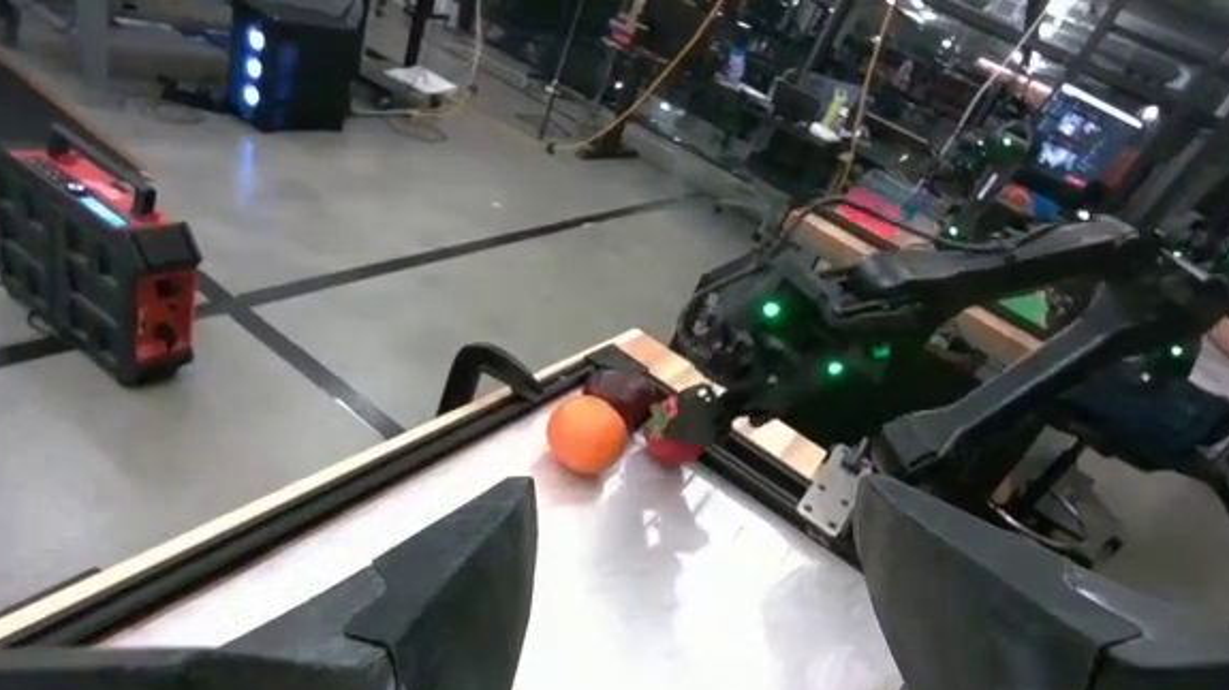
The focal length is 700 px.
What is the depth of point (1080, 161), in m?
3.347
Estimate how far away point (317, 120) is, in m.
3.303
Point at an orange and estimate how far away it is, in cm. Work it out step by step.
Pixel: (586, 430)
Endpoints: (557, 405), (615, 463)
Apparent size = sqrt((615 - 557)^2 + (463 - 405)^2) = 82 px
Actual size: about 7.7 cm
Distance from the camera = focal length * actual size / apparent size = 700 * 7.7 / 82 = 65.7 cm
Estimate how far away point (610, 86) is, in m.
4.857
